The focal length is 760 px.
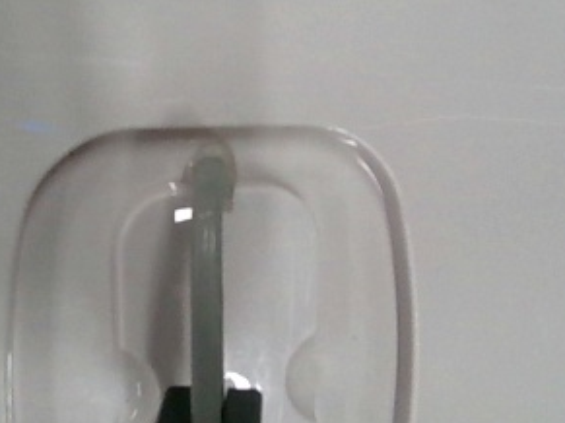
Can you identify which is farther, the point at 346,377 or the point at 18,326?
the point at 346,377

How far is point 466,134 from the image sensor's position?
0.19m

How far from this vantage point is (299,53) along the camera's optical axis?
17.9 cm

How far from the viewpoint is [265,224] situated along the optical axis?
7.29 inches

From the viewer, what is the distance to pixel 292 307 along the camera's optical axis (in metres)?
0.19

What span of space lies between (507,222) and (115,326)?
4.02 inches

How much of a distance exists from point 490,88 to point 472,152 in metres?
0.02

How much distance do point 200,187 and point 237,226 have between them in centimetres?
1.6

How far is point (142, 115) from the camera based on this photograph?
0.17 metres

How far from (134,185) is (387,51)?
6.9 cm

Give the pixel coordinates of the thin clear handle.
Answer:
[210,264]

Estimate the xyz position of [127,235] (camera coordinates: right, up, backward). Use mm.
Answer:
(-36, -6, -176)

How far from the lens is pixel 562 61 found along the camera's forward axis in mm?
193

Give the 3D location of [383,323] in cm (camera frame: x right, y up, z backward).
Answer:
(2.6, -2.8, -19.5)

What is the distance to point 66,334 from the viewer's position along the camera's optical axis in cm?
17.6

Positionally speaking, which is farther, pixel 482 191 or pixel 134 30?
pixel 482 191

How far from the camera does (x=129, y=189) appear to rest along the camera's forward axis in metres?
0.17
